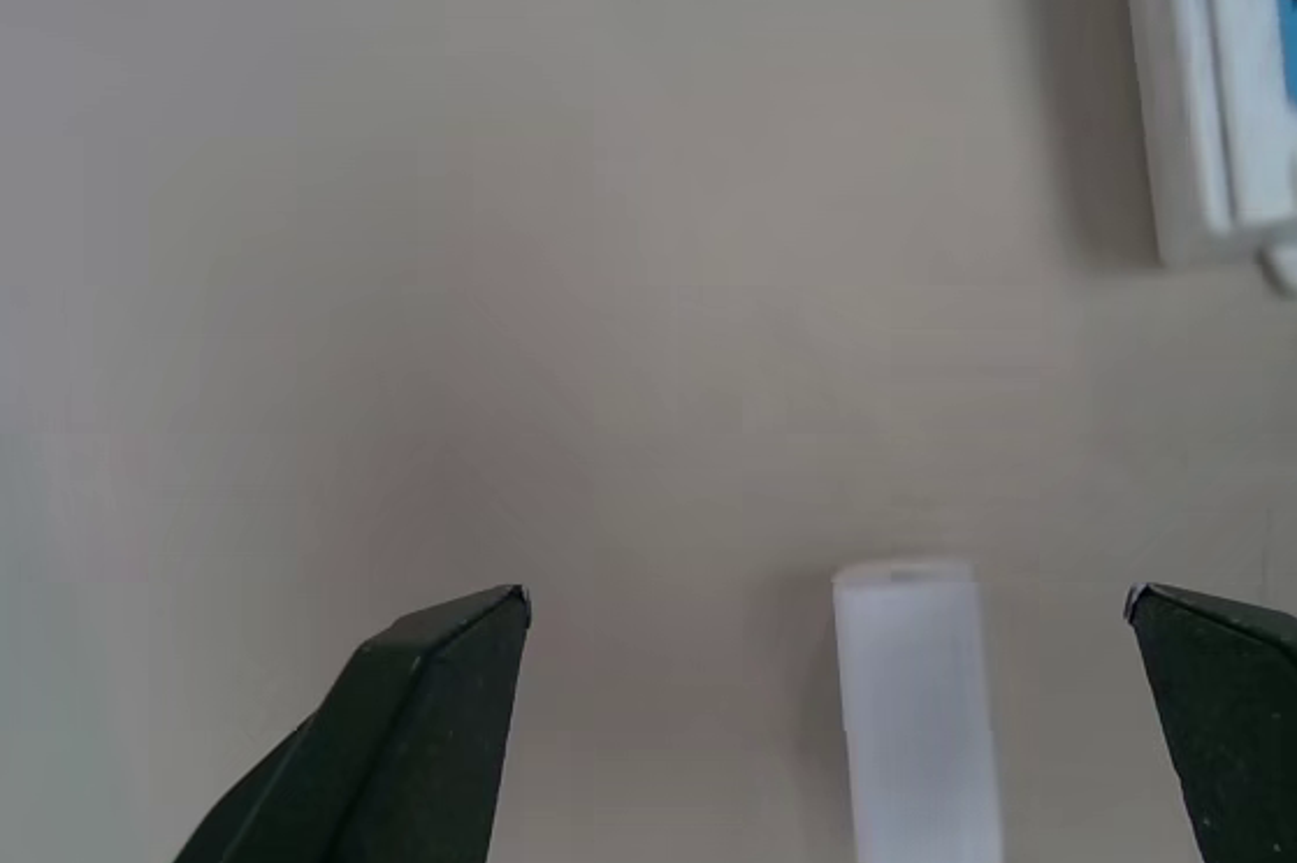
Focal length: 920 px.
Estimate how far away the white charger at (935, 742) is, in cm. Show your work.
Real size ≈ 2.3 cm
Edges: (847, 751), (995, 736)
Size in the image = sqrt((995 - 847)^2 + (751 - 736)^2) = 149 px
Distance from the camera = focal length * real size / size in the image = 920 * 2.3 / 149 = 14.2 cm
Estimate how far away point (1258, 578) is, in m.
0.15
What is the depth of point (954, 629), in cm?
14.4
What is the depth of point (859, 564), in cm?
15.8
